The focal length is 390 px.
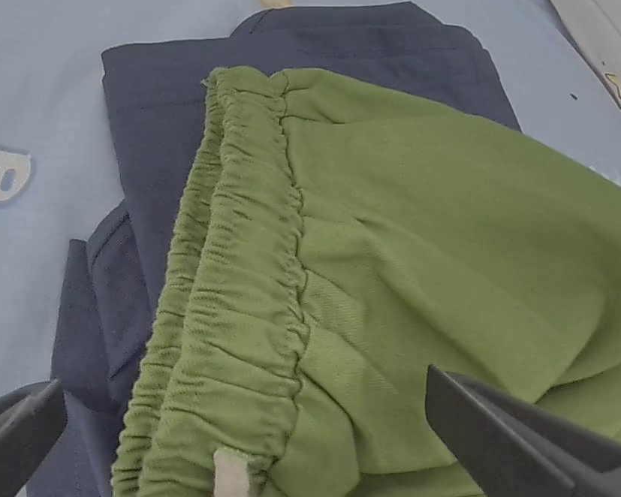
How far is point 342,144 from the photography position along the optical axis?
155mm

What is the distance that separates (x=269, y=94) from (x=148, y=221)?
0.070 m

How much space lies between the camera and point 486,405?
0.084 meters

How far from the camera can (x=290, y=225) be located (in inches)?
4.90

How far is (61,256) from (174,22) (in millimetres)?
141

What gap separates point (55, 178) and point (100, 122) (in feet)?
0.107

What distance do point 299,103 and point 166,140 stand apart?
5.8 cm

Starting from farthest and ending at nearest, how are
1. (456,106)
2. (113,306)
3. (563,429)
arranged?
(456,106) → (113,306) → (563,429)

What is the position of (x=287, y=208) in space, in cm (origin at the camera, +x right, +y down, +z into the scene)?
(-0.7, -1.3, 12.6)

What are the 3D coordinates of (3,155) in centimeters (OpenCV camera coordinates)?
(-12.3, -3.5, 12.3)

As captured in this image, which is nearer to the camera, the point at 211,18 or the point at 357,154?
the point at 357,154

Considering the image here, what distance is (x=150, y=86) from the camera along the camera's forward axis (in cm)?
14.9

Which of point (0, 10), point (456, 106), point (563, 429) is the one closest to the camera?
point (563, 429)

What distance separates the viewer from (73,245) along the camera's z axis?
122 mm

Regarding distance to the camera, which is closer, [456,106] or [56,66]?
[56,66]

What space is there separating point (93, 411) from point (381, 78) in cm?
20.1

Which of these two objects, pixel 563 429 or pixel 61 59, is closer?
pixel 563 429

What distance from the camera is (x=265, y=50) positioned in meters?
0.177

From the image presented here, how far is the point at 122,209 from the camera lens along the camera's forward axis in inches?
5.11

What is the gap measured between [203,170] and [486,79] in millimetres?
215

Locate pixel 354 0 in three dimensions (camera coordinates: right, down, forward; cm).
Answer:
(3.8, -17.5, 24.6)

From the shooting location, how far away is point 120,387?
0.111 metres

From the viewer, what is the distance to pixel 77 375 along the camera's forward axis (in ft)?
0.354
